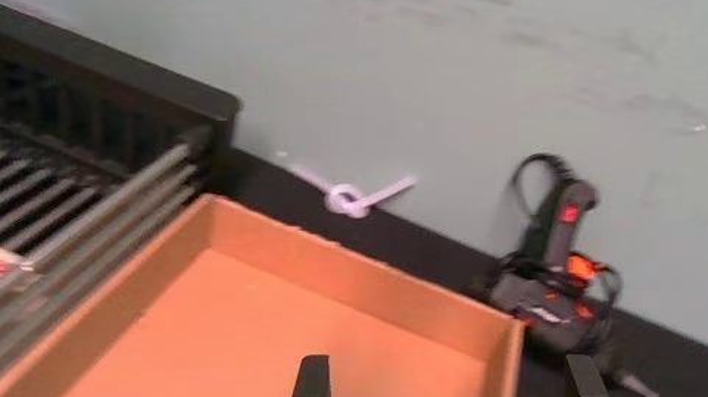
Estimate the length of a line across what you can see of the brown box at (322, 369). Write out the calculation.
Real span: about 22.5 cm
Edge pixels: (11, 369), (517, 369)
Span in the image = 517 - 11 = 506 px
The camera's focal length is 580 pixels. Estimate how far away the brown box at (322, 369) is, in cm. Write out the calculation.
Distance = focal length * real span / span in the image = 580 * 22.5 / 506 = 25.8 cm
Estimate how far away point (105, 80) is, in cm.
33.1
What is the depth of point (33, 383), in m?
0.235
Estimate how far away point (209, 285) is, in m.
0.338
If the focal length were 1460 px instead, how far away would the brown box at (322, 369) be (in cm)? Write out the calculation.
Distance = focal length * real span / span in the image = 1460 * 22.5 / 506 = 64.9 cm
